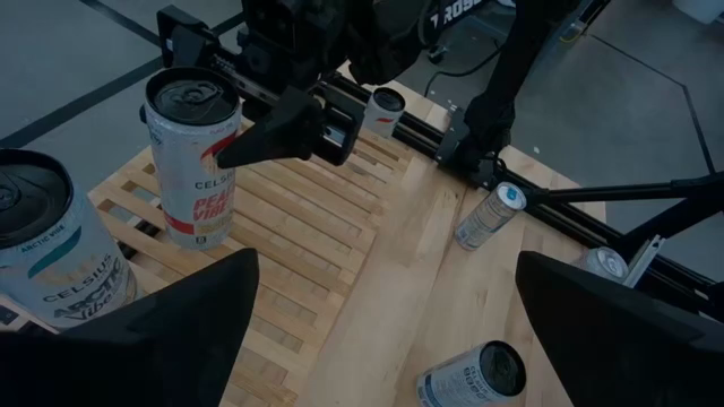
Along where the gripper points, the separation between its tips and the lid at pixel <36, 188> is 6.3cm.
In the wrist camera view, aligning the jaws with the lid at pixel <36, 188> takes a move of 16.2cm to the left and 0.6cm up.
